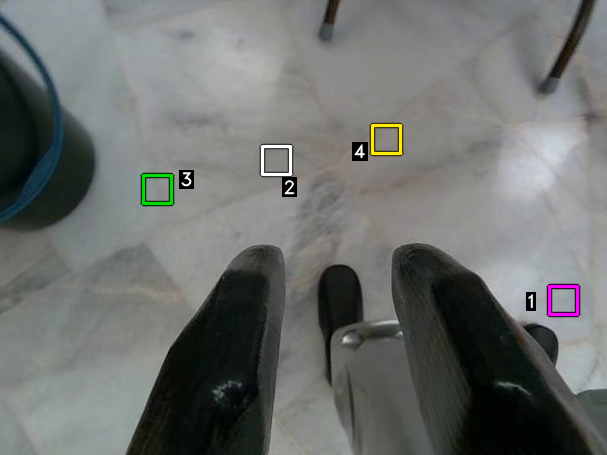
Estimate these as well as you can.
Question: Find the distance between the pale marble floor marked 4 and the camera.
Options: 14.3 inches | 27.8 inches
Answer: 27.8 inches

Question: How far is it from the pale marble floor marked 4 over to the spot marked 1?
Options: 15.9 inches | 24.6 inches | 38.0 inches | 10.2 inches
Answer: 15.9 inches

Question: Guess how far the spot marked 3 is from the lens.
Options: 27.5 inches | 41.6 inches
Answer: 27.5 inches

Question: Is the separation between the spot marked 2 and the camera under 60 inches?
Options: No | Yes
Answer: Yes

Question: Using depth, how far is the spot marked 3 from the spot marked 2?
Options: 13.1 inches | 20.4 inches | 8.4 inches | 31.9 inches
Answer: 8.4 inches

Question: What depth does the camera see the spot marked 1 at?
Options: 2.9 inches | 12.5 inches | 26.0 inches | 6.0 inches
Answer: 26.0 inches

